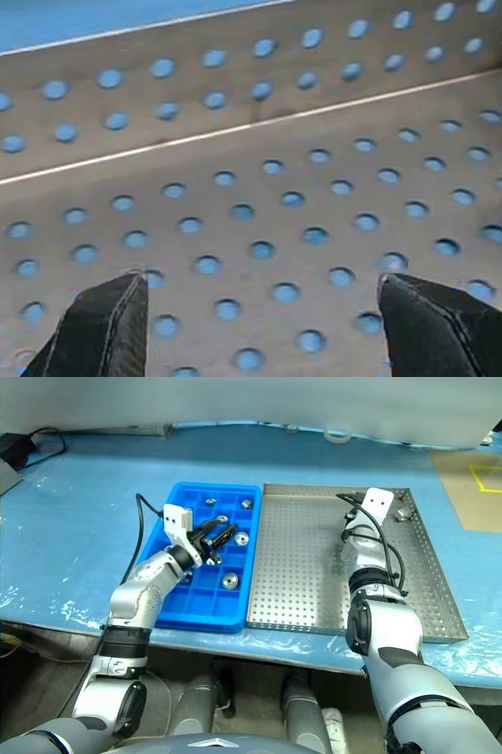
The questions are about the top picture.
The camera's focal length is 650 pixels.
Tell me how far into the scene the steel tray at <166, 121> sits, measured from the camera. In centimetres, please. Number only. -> 19.6
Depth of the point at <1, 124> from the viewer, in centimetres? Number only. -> 17.4
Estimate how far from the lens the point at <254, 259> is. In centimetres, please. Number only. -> 16.8
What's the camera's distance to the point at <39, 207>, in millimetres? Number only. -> 177
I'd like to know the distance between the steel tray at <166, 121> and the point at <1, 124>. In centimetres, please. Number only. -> 4.9
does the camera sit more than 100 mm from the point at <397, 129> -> Yep.
